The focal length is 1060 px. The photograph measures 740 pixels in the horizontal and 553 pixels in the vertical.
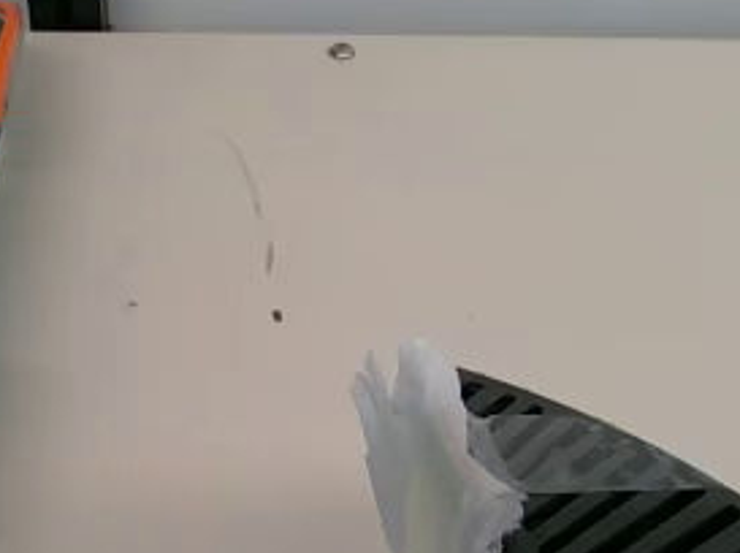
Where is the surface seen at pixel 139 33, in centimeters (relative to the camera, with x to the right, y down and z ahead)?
(-12.6, -13.2, 58.1)

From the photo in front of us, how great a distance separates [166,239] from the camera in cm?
45.9

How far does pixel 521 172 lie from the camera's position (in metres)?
0.522

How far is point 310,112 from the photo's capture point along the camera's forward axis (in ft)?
1.773

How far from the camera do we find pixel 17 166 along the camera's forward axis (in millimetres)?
488

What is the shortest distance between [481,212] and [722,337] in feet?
0.374

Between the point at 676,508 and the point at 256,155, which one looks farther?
the point at 256,155

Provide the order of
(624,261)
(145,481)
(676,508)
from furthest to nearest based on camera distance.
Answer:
(624,261)
(145,481)
(676,508)

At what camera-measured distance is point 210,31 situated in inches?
25.21

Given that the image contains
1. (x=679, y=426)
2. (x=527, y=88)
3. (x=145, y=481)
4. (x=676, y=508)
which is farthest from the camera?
(x=527, y=88)

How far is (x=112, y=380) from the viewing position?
0.396 m

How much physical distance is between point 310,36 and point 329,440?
27.9cm

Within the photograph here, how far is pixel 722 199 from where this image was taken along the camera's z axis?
524 mm

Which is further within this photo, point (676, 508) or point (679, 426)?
point (679, 426)

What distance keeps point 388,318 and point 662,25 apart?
32.7 cm

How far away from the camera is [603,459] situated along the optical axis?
0.359 ft

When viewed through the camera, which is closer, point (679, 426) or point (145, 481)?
point (145, 481)

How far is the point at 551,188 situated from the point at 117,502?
26.0 cm

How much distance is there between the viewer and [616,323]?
0.452 metres

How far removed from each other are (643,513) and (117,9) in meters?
0.579

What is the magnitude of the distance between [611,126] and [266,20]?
210 millimetres

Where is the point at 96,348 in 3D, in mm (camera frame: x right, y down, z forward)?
(-108, 28, 408)

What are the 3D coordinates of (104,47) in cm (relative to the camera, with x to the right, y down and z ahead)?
(-14.3, -12.3, 56.9)
